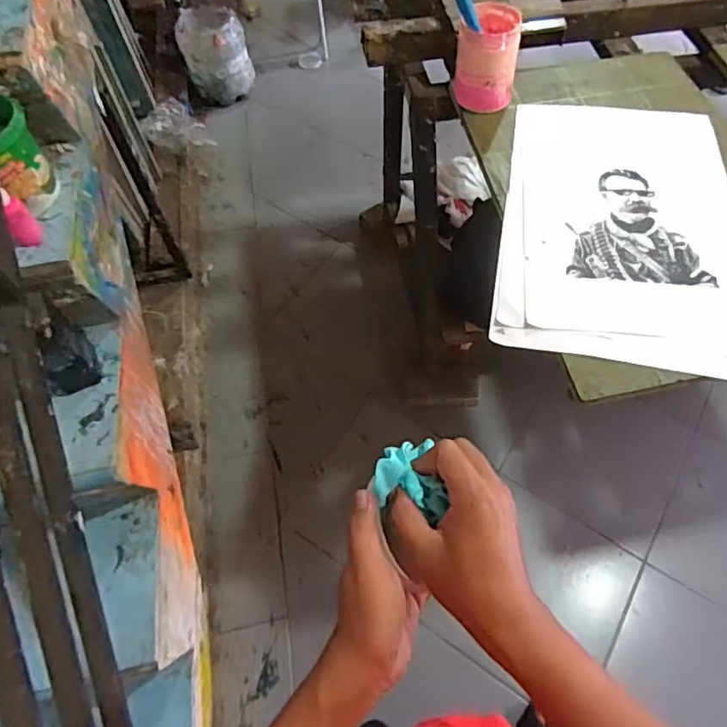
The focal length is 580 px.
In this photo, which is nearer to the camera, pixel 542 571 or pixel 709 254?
pixel 709 254

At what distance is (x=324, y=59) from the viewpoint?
2.318 metres

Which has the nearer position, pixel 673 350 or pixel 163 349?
pixel 673 350

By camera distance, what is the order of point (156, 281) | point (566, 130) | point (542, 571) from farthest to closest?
1. point (156, 281)
2. point (542, 571)
3. point (566, 130)

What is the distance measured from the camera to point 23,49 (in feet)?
3.102

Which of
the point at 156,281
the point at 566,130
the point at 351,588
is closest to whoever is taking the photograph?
the point at 351,588

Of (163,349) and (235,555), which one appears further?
(163,349)

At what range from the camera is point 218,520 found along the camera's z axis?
1.532m

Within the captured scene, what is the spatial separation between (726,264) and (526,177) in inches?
11.21

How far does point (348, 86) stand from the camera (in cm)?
240.4

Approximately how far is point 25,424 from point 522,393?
1124 mm

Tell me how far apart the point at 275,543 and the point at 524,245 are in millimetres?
1079

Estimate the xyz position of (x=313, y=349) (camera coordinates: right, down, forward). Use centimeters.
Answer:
(-12.5, -5.2, 165.3)

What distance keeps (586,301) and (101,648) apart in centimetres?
90.6

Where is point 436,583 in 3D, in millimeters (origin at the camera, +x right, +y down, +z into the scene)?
(50, 137, 391)

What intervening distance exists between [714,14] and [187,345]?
4.924 ft

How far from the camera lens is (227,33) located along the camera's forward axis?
6.664ft

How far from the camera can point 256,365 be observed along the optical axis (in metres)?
1.703

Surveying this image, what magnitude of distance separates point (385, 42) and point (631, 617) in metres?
1.347

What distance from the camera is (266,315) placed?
1.747 meters

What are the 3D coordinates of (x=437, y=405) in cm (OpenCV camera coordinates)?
(21.9, 10.3, 162.1)

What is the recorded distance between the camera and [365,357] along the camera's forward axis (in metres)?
1.664

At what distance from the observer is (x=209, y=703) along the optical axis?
1339 mm
